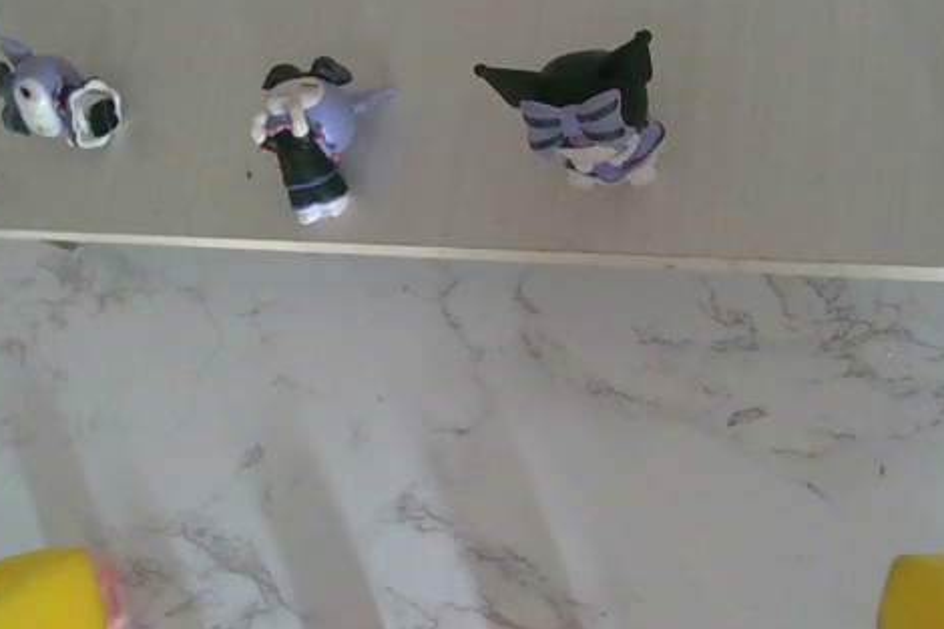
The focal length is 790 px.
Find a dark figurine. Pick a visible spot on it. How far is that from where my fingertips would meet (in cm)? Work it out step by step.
Where the fingertips would meet: at (490, 593), depth ≈ 9.3 cm
Dark figurine: at (306, 125), depth ≈ 28.3 cm
Forward = object depth − fingertip depth = 28.3 − 9.3 = 19.0 cm
Right of the fingertips ≈ -6.5 cm
Down from the fingertips ≈ -9.4 cm
Straight-line distance = √(forward² + right² + down²) = √(19.0² + (-6.5)² + (-9.4)²) = 22.2 cm
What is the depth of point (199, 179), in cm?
34.2
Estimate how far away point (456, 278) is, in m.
0.357
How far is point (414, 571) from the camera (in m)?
0.330
